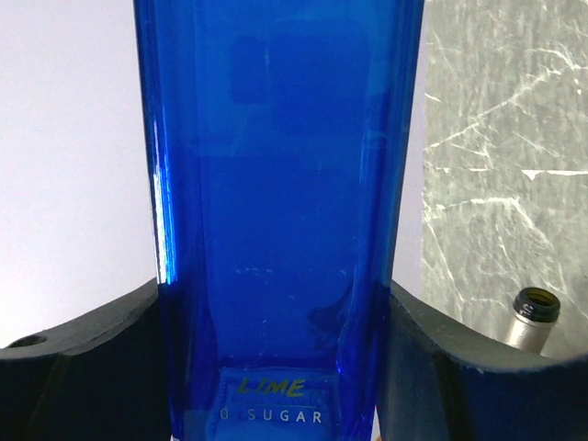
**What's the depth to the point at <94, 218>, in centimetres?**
63.7 centimetres

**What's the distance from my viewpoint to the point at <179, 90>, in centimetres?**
9.5 centimetres

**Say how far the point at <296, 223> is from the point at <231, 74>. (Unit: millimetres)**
40 millimetres

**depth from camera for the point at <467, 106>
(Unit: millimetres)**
528 millimetres

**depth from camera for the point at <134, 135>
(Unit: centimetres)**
61.6 centimetres

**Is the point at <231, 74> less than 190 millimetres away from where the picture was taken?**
Yes

